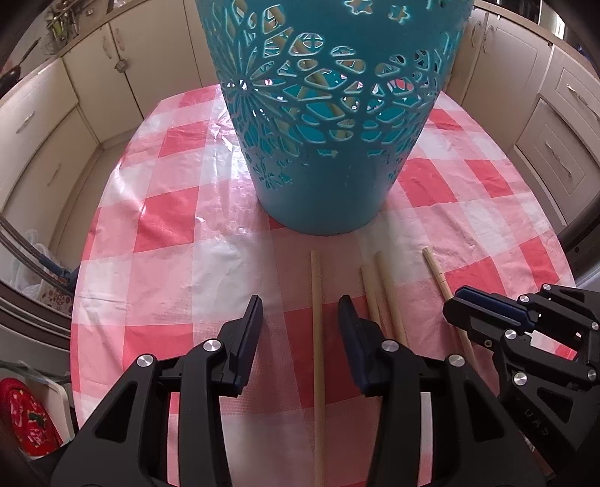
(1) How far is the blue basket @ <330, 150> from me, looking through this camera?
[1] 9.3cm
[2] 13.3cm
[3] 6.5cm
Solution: [1]
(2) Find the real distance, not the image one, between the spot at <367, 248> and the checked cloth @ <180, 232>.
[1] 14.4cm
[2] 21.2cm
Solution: [1]
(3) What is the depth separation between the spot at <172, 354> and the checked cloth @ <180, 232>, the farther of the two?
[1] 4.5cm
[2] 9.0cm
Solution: [1]
